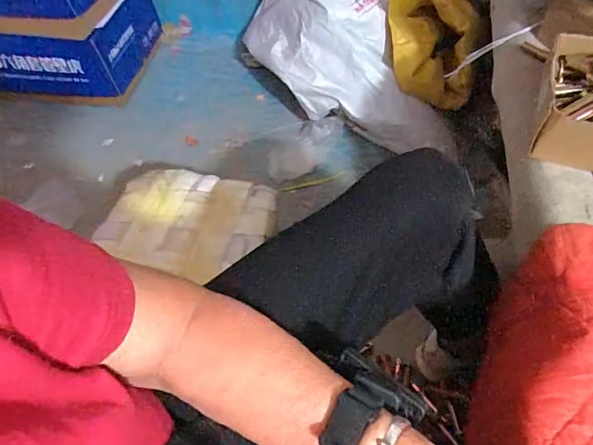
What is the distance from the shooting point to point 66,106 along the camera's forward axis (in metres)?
1.185

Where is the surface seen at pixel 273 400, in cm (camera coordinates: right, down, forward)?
(-1.3, 11.0, 28.8)

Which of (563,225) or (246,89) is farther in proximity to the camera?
(246,89)

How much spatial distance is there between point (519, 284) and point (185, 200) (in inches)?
21.96

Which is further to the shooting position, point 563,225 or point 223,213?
point 223,213

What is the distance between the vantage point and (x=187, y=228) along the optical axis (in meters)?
0.757

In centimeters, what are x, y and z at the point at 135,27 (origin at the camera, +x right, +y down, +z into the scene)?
(-38.0, -47.1, 112.5)

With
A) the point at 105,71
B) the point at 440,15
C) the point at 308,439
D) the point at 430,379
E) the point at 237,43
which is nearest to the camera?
the point at 308,439

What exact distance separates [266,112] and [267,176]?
0.655 ft

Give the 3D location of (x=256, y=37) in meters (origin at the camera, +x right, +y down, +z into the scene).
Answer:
(-0.098, -0.477, 1.162)

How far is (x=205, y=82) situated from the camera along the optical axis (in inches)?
49.43

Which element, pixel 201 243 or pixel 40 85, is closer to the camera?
pixel 201 243

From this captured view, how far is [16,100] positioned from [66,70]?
14.0 cm

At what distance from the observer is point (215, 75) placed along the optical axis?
1.256 meters

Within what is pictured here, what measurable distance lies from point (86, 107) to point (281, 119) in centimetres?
50.9

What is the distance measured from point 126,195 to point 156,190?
4.8 cm

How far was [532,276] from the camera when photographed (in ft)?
1.321

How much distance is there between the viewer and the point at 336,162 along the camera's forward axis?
1.069 metres

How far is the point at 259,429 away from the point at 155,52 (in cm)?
123.6

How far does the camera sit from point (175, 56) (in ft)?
4.258

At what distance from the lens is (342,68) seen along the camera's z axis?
0.970 metres

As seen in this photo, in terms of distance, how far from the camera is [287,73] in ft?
3.294

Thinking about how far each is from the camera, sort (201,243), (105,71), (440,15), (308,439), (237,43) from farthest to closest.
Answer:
(237,43) > (105,71) > (440,15) > (201,243) > (308,439)
